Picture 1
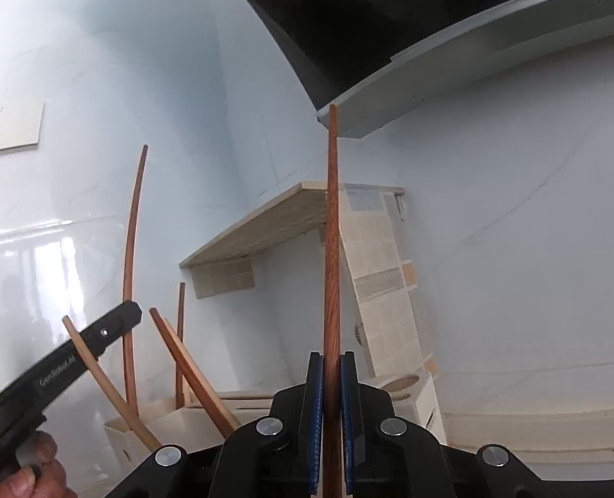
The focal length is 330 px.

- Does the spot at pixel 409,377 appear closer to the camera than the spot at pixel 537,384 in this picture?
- Yes
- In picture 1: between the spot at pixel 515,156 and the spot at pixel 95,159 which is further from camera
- The spot at pixel 95,159, by depth.
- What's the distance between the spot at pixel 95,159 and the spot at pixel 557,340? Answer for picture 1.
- Somewhere around 0.612 meters.
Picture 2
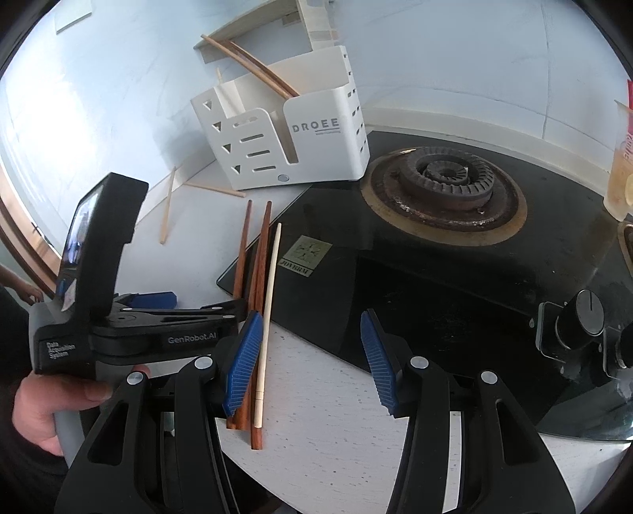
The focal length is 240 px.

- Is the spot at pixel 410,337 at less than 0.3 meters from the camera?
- Yes
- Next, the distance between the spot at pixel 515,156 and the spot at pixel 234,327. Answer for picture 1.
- Straight line: 0.441 meters.
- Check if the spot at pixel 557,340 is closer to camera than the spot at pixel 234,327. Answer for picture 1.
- Yes
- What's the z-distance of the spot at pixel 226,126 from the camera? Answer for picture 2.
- Depth: 0.270 meters.
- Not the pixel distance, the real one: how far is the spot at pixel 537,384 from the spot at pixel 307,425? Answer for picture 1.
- About 0.289 meters apart.
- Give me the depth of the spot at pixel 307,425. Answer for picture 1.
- 0.078 meters, roughly.
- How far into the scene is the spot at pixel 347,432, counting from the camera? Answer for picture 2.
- 0.125 meters, roughly.
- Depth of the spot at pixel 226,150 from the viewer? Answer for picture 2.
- 0.301 meters or so.
